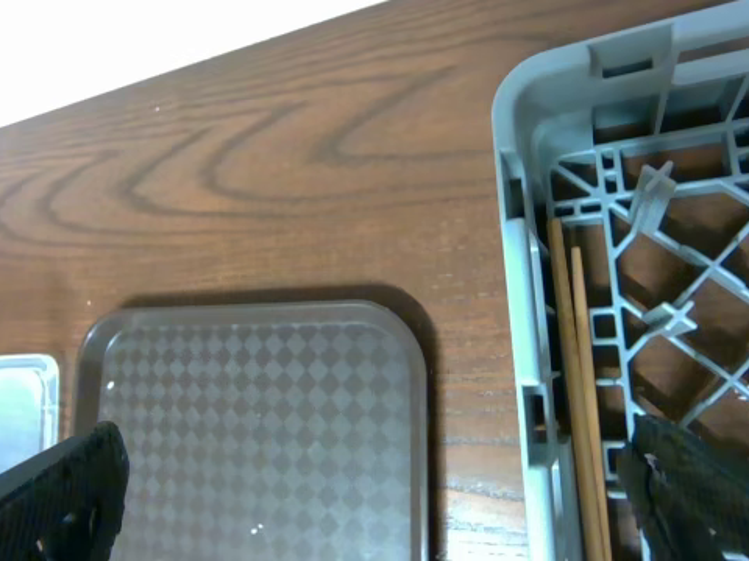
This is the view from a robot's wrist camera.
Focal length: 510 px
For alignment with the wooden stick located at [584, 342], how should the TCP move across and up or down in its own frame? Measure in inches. 4.4 in right and 2.6 in down
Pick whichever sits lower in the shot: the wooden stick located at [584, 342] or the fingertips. the fingertips
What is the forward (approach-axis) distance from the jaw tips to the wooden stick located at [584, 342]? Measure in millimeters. 151 mm
